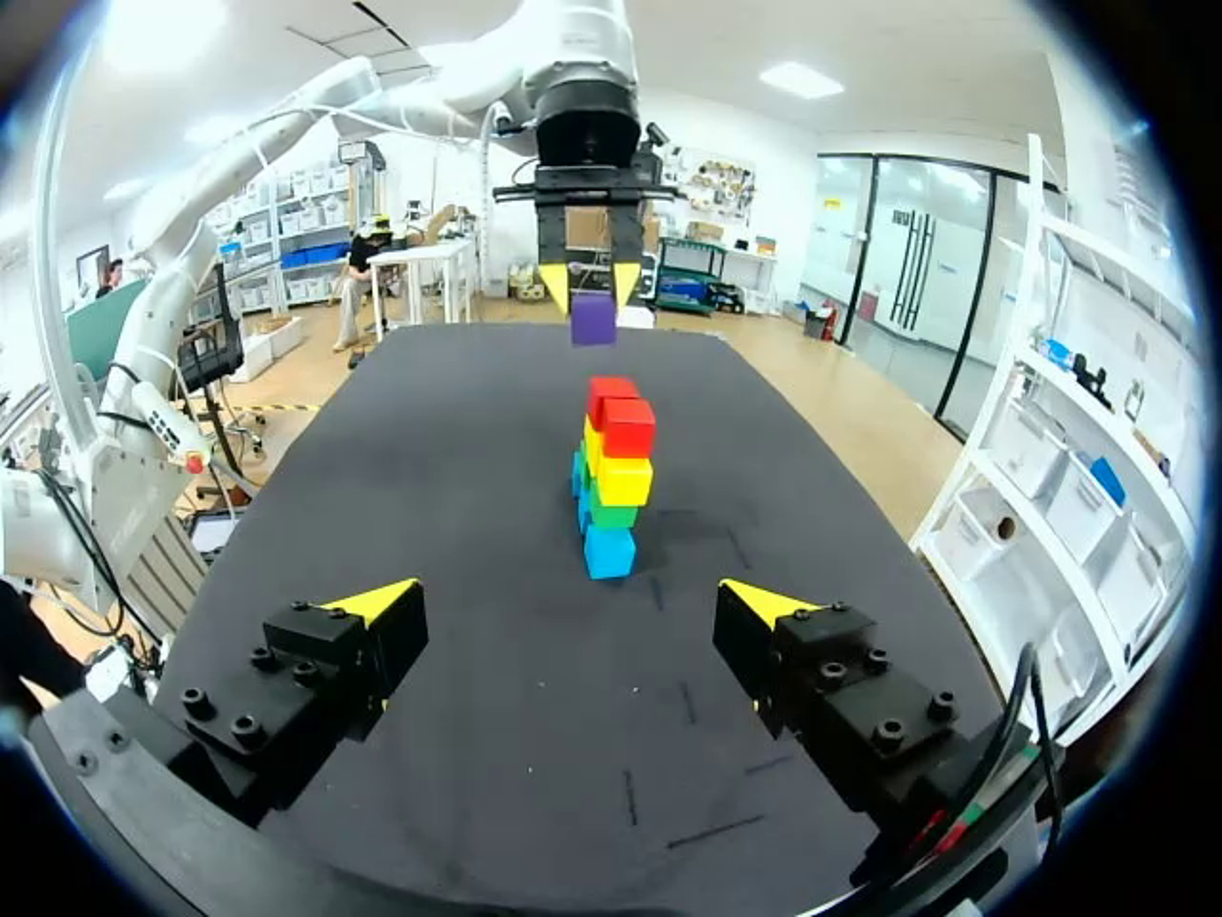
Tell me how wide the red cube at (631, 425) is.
0.031 metres
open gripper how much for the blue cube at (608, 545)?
0.035 metres
